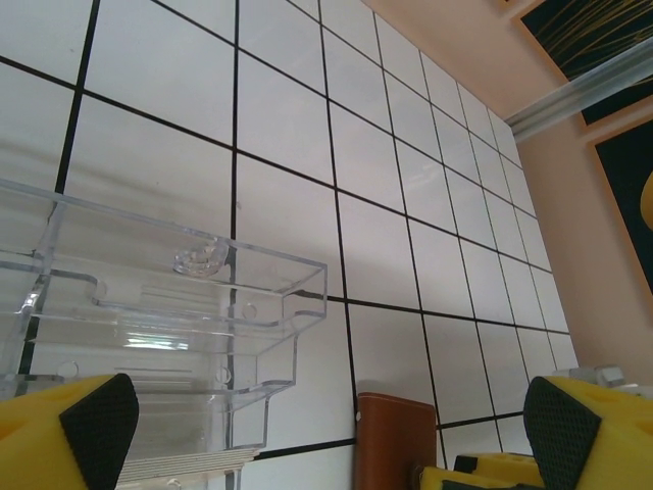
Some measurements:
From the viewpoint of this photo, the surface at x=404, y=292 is 14.6 inches away.
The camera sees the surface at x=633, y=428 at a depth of 2.6 inches.
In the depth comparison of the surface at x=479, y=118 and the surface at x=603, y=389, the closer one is the surface at x=603, y=389.
